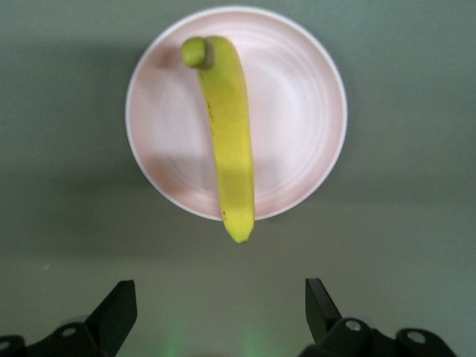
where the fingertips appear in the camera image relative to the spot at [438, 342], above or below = above
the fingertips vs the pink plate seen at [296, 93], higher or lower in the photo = lower
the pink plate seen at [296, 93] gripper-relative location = right 6 centimetres, up 13 centimetres, forward 11 centimetres
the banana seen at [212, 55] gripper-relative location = left 1 centimetre, up 14 centimetres, forward 5 centimetres
